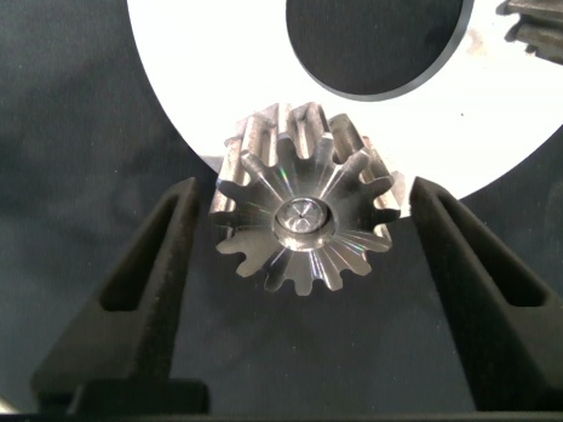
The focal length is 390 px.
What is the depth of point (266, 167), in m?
0.098
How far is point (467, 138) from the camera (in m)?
0.124
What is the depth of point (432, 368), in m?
0.192
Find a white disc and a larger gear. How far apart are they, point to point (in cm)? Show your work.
White disc: pixel (454, 132), depth ≈ 12.4 cm
Larger gear: pixel (304, 200), depth ≈ 10.4 cm
Difference in the image plane ≈ 5.4 cm
Depth difference = 12.4 − 10.4 = 2.0 cm
Straight-line distance = √(difference in the image plane² + depth difference²) = √(5.4² + 2.0²) = 5.8 cm
